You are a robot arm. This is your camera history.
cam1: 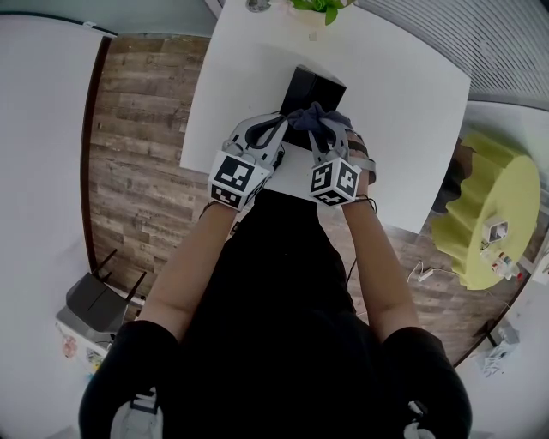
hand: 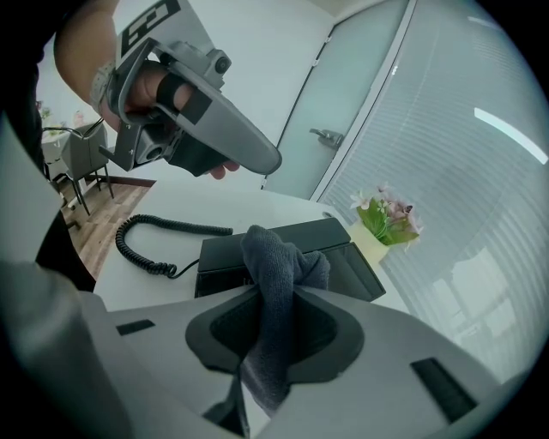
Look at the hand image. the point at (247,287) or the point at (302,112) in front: The point at (247,287).
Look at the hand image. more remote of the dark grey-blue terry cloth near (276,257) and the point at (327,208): The point at (327,208).
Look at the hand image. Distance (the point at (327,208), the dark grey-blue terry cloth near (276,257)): 429 millimetres.
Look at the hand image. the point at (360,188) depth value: 437 millimetres.
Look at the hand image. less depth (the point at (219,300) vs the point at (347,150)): The point at (219,300).
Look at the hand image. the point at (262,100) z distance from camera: 943 millimetres.
